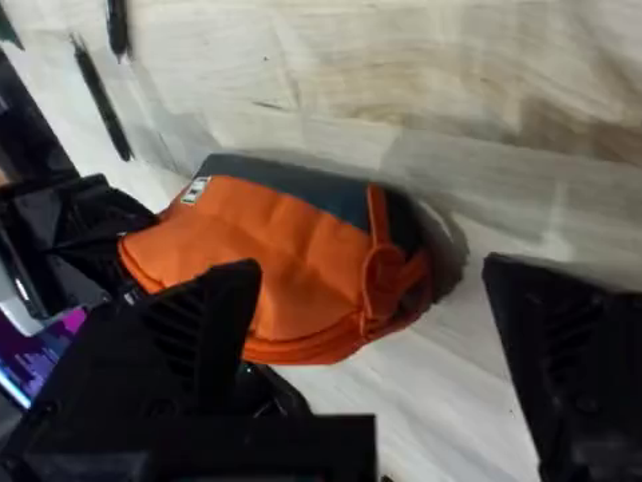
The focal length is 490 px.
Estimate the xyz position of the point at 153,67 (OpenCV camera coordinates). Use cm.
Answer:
(-12.5, -13.0, 37.9)

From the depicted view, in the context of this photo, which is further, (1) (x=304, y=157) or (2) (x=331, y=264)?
(1) (x=304, y=157)

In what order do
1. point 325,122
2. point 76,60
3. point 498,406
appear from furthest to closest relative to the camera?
point 76,60 → point 498,406 → point 325,122

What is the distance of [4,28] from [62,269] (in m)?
0.51

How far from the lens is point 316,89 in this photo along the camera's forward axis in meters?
0.23

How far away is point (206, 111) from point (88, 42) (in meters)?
0.20

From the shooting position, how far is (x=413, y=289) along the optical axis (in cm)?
21.6

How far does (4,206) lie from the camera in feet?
1.20

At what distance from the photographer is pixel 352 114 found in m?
0.22

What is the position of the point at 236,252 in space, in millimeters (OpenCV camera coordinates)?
(-41, 5, 244)

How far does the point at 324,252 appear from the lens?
0.22m

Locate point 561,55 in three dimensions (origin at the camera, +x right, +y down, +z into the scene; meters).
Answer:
(0.068, -0.052, 0.131)

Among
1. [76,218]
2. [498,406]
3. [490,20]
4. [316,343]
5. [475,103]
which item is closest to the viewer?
[490,20]

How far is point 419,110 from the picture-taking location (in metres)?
0.19

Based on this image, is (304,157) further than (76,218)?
No

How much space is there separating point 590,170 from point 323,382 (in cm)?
39.8

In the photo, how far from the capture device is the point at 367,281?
19.6 cm

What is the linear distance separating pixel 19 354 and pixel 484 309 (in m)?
1.99

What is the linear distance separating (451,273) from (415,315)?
28mm

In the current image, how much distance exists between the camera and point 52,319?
41.1cm

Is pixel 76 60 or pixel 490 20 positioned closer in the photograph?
pixel 490 20

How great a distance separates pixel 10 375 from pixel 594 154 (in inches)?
82.54

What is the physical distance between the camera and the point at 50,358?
6.131 feet
